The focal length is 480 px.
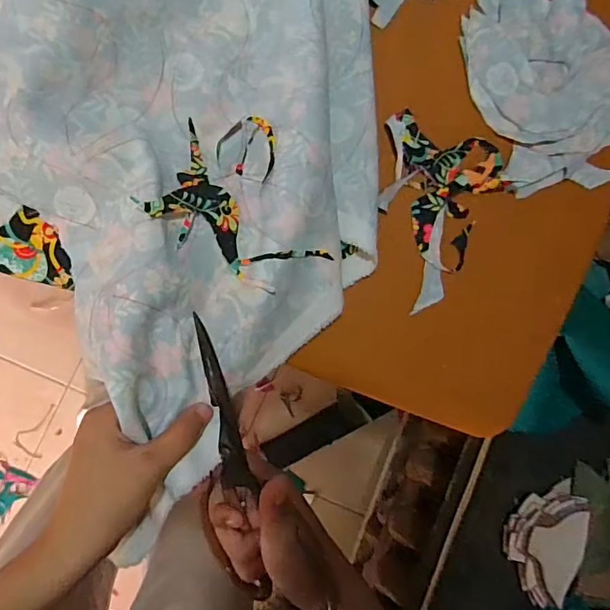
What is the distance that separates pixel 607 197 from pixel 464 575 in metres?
0.382

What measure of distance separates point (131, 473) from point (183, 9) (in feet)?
1.004

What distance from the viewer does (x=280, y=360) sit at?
355mm

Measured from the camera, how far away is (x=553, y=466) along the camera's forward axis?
533mm

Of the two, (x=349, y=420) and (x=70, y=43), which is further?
(x=349, y=420)

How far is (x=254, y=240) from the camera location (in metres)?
0.329

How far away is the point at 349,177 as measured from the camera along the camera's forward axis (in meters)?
0.358

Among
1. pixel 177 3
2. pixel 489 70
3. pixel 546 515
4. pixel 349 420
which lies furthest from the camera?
pixel 349 420

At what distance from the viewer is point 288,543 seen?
286 mm

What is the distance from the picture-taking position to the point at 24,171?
27.9 cm

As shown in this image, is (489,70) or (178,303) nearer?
(178,303)

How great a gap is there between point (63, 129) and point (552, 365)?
0.484 meters

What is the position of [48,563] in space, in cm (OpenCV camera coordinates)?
(-13.9, 13.8, 25.9)

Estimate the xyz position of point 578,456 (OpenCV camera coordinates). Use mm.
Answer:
(268, 146, 536)

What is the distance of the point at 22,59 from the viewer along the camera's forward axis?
26.0 cm

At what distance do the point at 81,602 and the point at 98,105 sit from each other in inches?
18.97

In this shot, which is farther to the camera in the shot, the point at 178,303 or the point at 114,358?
the point at 178,303

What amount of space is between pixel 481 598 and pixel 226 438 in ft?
1.181

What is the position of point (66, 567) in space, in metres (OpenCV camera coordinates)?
(-0.129, 0.139, 0.259)

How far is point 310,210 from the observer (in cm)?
32.8

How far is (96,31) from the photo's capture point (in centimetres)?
27.5

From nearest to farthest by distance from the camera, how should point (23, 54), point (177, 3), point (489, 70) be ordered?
point (23, 54), point (177, 3), point (489, 70)

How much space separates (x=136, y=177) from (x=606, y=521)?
0.531m
